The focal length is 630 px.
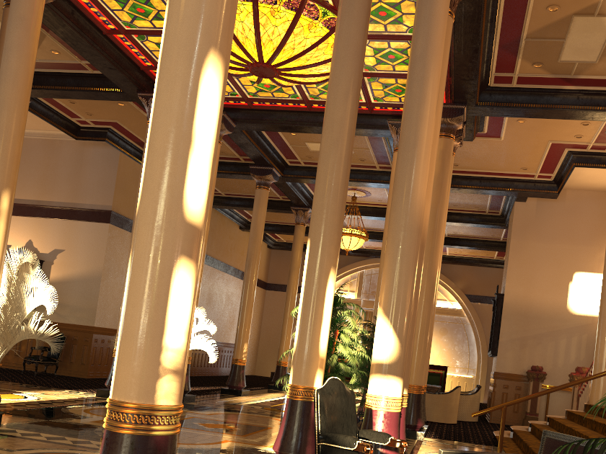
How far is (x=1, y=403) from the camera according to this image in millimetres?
9355

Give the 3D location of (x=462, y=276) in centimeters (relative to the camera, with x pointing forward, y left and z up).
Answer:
(2749, -714, -216)

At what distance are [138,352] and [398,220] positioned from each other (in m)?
3.83

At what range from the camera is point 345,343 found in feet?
23.2

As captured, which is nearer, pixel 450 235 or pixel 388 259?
pixel 388 259

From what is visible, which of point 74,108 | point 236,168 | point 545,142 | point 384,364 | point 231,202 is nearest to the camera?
point 384,364

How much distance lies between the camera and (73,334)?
16.3 metres

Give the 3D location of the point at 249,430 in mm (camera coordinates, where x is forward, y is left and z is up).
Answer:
(9178, 774, -3052)

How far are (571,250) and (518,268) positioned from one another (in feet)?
4.66

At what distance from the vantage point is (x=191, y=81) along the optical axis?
10.7ft

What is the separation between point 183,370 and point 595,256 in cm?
1514

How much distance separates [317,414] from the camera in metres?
4.52

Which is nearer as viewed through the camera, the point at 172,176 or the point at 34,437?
the point at 172,176

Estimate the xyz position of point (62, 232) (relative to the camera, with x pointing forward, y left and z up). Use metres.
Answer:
(17.00, 6.23, -0.19)

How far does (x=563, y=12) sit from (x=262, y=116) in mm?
6554

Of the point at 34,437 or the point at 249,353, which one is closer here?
the point at 34,437

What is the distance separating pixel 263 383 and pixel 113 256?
316 inches

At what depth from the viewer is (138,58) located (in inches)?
478

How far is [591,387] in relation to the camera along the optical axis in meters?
10.2

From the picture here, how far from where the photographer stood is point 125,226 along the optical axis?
17.4 meters

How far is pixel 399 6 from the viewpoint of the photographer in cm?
925

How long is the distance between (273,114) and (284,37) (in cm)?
398

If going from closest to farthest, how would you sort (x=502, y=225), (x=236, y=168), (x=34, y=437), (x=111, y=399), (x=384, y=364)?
(x=111, y=399), (x=384, y=364), (x=34, y=437), (x=236, y=168), (x=502, y=225)
